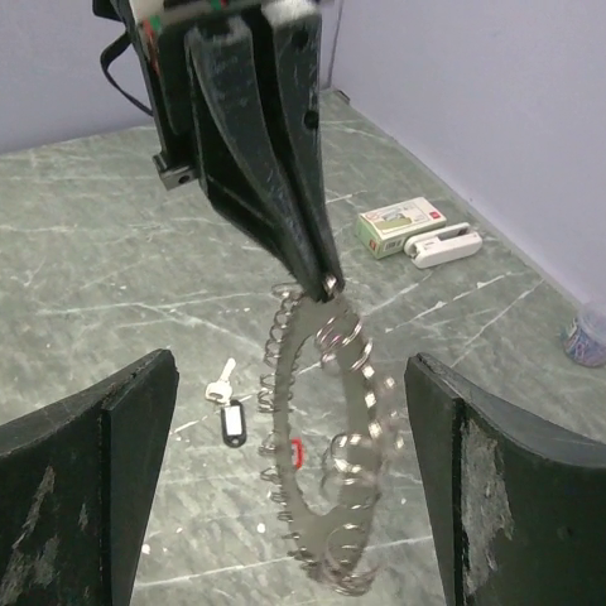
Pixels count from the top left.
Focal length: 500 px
Operator: Is the small black-headed silver key at (232,413) right of the gripper or left of it?
Robot: left
Operator: would 6cm of forward travel leave the gripper short of the small black-headed silver key at (232,413)
Yes or no?
Robot: yes
